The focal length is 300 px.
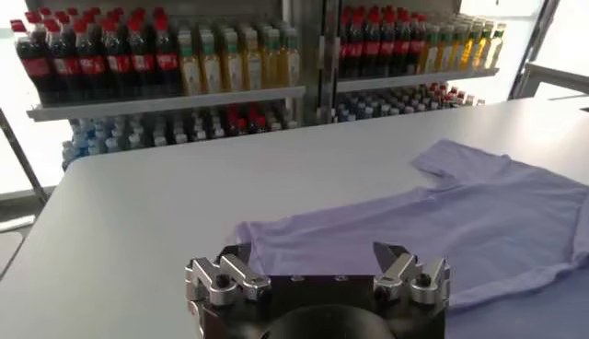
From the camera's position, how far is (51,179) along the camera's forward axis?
1443 millimetres

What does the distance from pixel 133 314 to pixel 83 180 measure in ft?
0.95

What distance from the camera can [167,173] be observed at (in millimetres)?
499

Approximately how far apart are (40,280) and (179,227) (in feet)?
0.48

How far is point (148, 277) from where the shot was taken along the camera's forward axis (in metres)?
0.33

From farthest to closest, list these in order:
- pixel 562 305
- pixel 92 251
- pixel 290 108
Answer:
pixel 290 108 → pixel 92 251 → pixel 562 305

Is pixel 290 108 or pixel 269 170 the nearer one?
pixel 269 170

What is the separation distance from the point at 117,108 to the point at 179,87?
0.669 feet

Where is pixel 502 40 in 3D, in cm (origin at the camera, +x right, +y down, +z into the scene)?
(94.6, -60.8, 136.5)

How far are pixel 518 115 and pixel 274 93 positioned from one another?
742mm

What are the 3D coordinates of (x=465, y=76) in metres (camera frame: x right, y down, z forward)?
(0.778, -0.444, 1.375)

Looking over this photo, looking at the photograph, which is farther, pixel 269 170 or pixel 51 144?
pixel 51 144

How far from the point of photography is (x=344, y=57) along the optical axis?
3.825 ft

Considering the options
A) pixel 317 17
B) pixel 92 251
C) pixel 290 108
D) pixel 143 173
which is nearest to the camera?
pixel 92 251

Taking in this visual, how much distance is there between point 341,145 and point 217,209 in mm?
284

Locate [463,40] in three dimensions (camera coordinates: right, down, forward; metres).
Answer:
(0.724, -0.575, 1.291)

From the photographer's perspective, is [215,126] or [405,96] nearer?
[215,126]

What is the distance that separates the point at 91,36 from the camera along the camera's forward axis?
892 millimetres

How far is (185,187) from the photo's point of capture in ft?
1.53

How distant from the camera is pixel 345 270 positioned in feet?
1.12

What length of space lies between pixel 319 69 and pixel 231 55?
305mm

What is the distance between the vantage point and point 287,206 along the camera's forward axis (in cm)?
43.5

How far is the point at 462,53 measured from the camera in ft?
4.34
